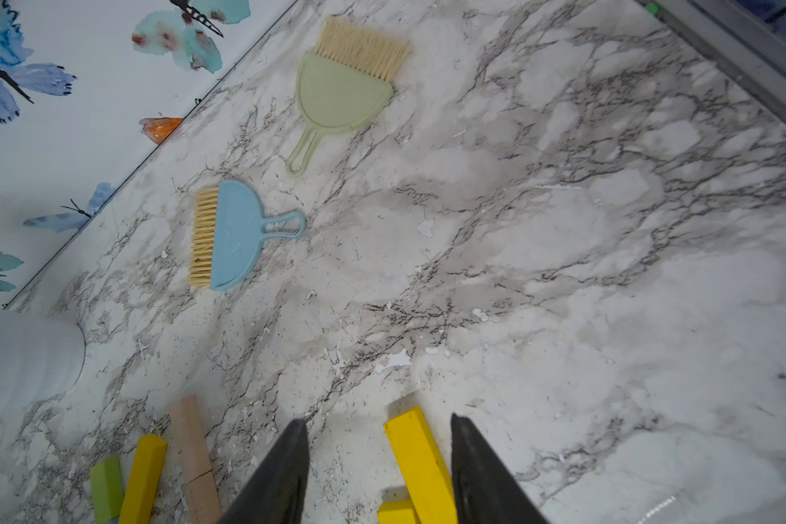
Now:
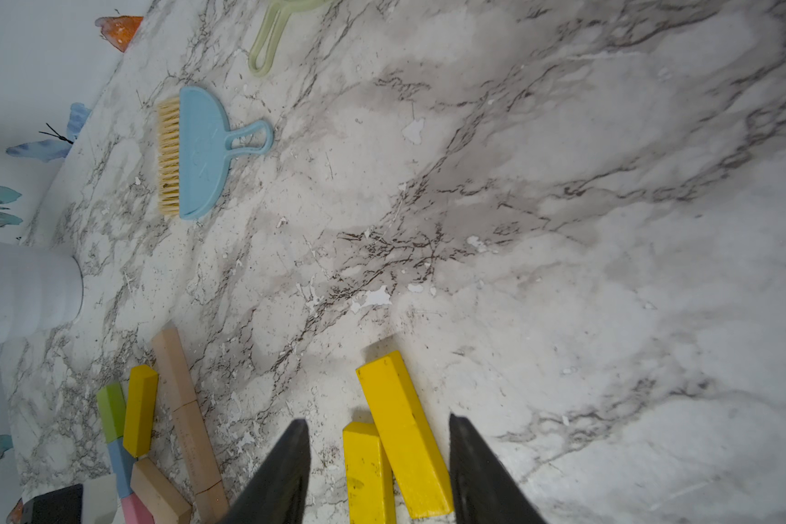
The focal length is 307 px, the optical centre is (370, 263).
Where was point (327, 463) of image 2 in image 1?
[351, 522]
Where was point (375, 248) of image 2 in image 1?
[396, 317]
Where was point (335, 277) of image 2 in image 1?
[360, 342]
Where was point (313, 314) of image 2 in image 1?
[339, 375]
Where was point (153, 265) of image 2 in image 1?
[173, 333]
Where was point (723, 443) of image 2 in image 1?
[676, 466]
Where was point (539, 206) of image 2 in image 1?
[525, 287]
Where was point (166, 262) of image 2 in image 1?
[188, 329]
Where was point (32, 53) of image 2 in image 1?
[78, 144]
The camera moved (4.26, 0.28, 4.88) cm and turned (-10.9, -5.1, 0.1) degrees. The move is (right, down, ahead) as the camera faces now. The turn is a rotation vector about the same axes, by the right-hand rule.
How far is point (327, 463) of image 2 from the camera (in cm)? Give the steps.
Match in image 1: (351, 522)
Lens distortion: small, but non-square pixels can throw off triangulation
Estimated depth ≈ 23.9 cm
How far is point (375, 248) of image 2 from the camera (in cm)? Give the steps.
Match in image 1: (396, 317)
Lens distortion: small
With the camera's turn undone = (396, 317) rotated by (10.9, 5.1, -0.1) degrees = (423, 258)
Shift in x = 423 - 375 = 48 px
Pixels from centre = 423 - 370 = 53 px
Depth = (focal length * move right - pixels from centre * move ahead) / shift = (307 * 4.26 - 53 * 4.88) / 48 = (1307.82 - 258.64) / 48 = 1049.18 / 48 = 21.9 cm
